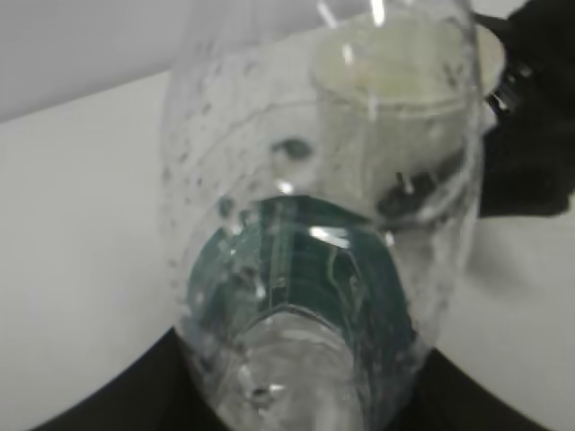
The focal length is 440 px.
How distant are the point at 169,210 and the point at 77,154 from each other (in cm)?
11.6

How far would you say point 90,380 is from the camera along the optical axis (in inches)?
7.38

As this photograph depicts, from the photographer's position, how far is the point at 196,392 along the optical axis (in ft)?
0.30

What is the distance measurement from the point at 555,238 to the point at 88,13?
38.4 centimetres

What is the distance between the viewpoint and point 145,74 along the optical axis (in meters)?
0.43

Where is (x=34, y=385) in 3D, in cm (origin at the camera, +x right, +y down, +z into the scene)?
(-10.6, 7.7, 18.6)

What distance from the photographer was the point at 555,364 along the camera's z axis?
18.6cm

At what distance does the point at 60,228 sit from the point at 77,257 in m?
0.03

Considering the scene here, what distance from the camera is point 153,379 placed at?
78 mm

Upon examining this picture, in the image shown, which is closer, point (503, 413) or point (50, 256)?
point (503, 413)

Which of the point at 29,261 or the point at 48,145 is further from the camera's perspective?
the point at 48,145

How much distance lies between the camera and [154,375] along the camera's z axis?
79mm

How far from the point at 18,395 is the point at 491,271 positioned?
0.23 m

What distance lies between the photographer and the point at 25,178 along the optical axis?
32.0 cm

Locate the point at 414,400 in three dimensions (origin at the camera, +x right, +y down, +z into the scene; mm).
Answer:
(22, 35, 78)

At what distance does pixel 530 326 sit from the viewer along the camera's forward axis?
202 mm

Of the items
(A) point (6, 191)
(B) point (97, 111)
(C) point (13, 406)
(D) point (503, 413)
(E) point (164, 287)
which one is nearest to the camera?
(D) point (503, 413)
